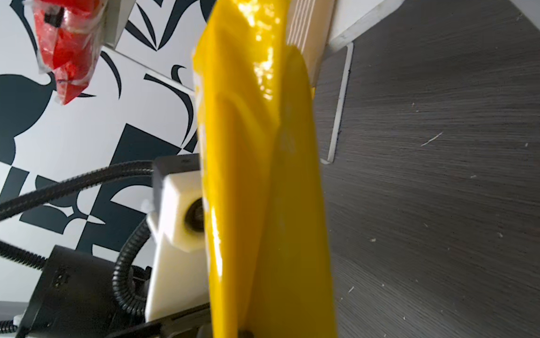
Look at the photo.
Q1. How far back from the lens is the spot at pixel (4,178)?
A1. Around 58.5 centimeters.

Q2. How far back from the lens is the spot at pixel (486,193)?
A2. Around 28.5 centimeters.

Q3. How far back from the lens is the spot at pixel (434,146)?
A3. Around 34.2 centimeters.

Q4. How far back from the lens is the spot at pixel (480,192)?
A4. Around 28.9 centimeters.

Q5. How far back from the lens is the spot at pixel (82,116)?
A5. Around 63.0 centimeters.

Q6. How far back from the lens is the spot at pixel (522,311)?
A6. Around 23.8 centimeters.

